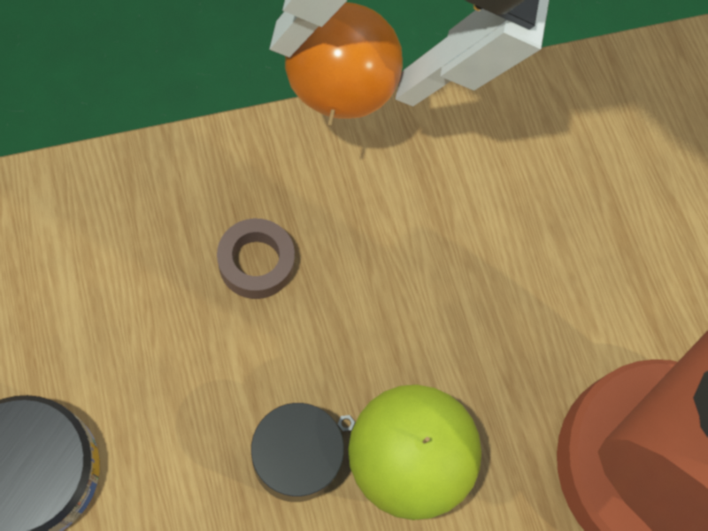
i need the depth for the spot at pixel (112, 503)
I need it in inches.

The depth is 21.3 in.

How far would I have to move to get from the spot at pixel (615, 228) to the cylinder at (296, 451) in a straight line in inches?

Around 11.3 in.

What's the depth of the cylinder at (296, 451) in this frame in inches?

Depth: 20.6 in.

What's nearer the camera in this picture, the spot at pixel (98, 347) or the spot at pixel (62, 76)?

Going with the spot at pixel (98, 347).

